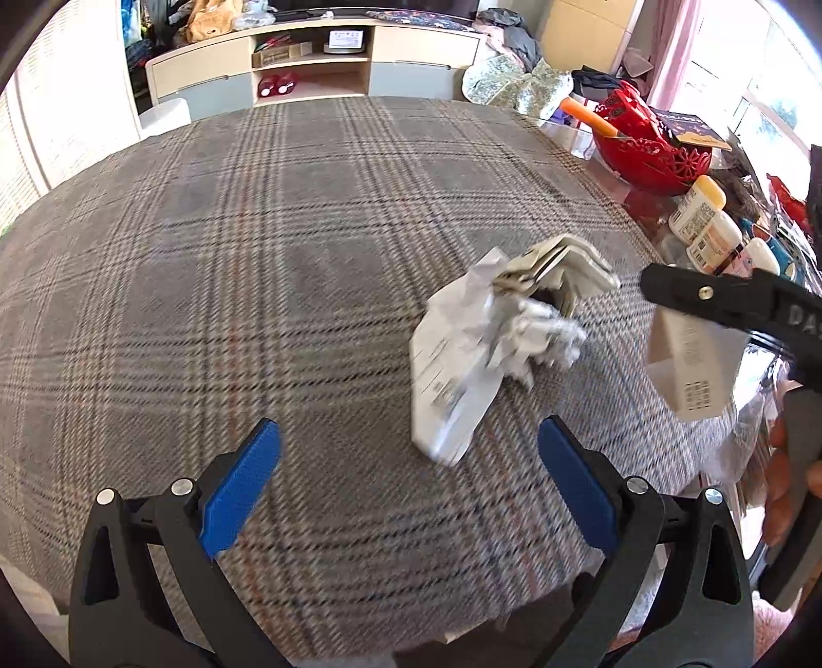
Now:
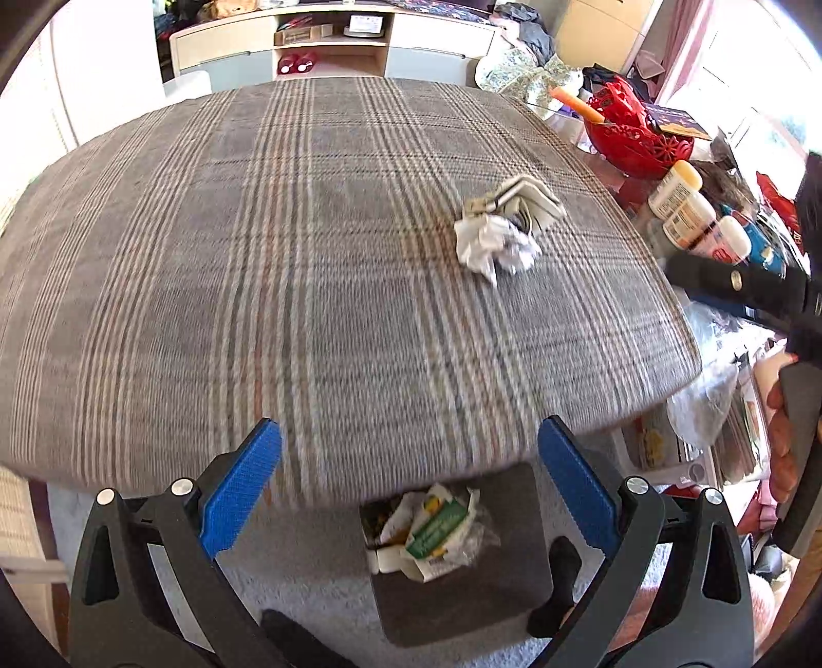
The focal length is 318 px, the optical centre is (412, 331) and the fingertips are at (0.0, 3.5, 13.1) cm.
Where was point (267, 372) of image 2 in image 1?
[254, 537]
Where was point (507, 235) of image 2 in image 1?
[552, 333]
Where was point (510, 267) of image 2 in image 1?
[548, 361]
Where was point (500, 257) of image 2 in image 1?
[539, 355]
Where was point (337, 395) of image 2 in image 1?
[345, 561]
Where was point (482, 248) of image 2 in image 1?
[518, 349]
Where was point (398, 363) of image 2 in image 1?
[417, 517]
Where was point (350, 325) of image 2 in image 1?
[349, 470]
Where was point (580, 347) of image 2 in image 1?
[625, 445]
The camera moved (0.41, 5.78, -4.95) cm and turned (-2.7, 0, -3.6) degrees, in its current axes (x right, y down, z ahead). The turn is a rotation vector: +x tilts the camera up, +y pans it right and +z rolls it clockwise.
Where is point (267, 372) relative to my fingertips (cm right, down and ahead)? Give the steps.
Match in image 1: (254, 537)
Lens distortion: too large to triangulate
Estimated depth ≈ 15.8 cm
Right of the camera ≈ -7.8 cm
Down from the camera ≈ 2.2 cm
Offset = (right, down, depth) - fingertips = (-7.8, 2.2, 15.8) - (0.0, 3.5, 13.1) = (-7.8, -1.3, 2.7) cm
Between the fingers? no
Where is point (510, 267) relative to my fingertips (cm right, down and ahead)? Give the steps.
Match in image 1: (548, 361)
Lens distortion: small
Without the rotation = (548, 361) rotated by (2.7, 0, 3.6) degrees = (546, 354)
Shift in y = 354 - 267 = 87 px
Pixels from centre = 354 - 331 = 23 px
Depth = (focal length × move down - pixels from centre × move ahead) / shift = (318 × 5.78 - 23 × (-4.95)) / 87 = (1838.04 - (-113.85)) / 87 = 1951.89 / 87 = 22.4 cm
Right of the camera ≈ 7.3 cm
Down from the camera ≈ -4.7 cm
Offset = (right, down, depth) - fingertips = (7.3, -4.7, 22.4) - (0.0, 3.5, 13.1) = (7.3, -8.2, 9.3) cm
Between the fingers? no
